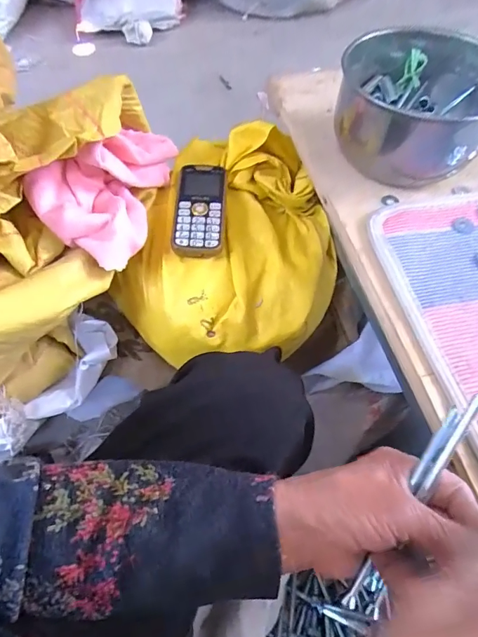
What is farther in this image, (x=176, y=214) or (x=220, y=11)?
(x=220, y=11)

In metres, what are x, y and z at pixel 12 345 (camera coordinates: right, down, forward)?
(-0.231, 0.027, 0.414)

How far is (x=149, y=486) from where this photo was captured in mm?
288

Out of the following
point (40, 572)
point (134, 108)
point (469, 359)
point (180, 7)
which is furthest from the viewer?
point (180, 7)

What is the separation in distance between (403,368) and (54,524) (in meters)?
0.29

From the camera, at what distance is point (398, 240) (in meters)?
0.41

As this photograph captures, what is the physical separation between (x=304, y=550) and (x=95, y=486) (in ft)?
0.48

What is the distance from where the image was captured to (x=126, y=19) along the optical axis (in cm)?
156.4

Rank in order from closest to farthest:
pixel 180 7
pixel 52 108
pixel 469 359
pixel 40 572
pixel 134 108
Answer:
pixel 40 572 < pixel 469 359 < pixel 52 108 < pixel 134 108 < pixel 180 7

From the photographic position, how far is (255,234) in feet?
1.67

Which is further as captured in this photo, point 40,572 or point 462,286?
point 462,286

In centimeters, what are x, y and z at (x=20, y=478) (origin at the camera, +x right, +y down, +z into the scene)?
(-15.2, 11.1, 28.1)

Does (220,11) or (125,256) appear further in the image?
(220,11)

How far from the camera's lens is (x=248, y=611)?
34.7 centimetres

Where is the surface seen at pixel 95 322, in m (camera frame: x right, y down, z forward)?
(-0.178, 0.005, 0.511)

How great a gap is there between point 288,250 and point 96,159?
23.5 cm

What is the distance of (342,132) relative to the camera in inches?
19.03

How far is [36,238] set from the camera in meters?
0.46

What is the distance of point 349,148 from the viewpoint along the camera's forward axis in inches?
19.03

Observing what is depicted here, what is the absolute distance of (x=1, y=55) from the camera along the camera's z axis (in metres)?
0.58

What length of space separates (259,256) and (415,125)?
0.660 feet

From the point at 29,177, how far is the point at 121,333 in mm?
211

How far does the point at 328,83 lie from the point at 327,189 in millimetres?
182
